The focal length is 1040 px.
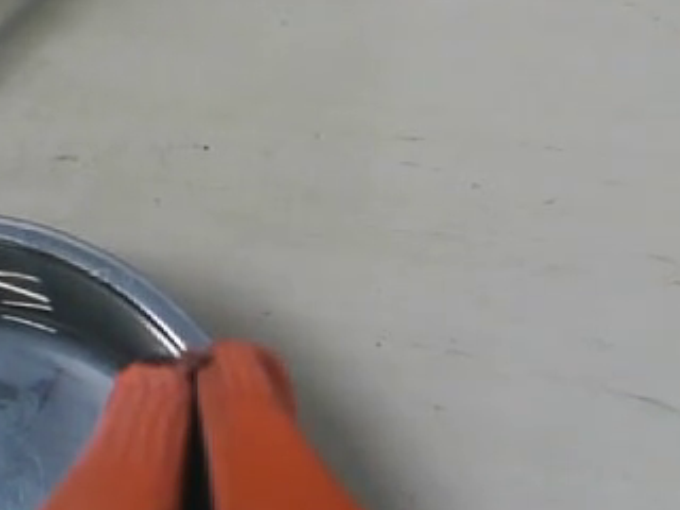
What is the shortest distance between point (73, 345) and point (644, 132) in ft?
0.61

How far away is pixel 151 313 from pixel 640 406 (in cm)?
13.5

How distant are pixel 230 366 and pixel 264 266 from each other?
0.22 meters

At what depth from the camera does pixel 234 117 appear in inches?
13.69

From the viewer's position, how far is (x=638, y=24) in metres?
0.35

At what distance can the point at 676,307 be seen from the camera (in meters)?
0.32

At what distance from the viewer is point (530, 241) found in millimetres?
325

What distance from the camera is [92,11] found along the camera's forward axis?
368mm

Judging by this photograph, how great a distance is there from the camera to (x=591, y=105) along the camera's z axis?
0.34 m

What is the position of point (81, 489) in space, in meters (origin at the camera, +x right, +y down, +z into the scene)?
(-0.021, 0.019, 0.086)

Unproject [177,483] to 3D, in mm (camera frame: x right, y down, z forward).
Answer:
(-14, 19, 89)

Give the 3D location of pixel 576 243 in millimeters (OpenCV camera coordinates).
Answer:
(69, -4, 324)

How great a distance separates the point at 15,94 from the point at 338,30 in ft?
0.38

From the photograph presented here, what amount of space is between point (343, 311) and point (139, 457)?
0.23 m

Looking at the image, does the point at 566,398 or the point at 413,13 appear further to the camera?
the point at 413,13

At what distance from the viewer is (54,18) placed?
0.37m

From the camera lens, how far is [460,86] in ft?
1.14

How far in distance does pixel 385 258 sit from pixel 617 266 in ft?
0.22

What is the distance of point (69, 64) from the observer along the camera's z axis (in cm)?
36.0

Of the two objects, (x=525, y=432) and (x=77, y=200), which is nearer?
(x=525, y=432)

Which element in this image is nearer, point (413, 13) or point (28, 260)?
point (28, 260)
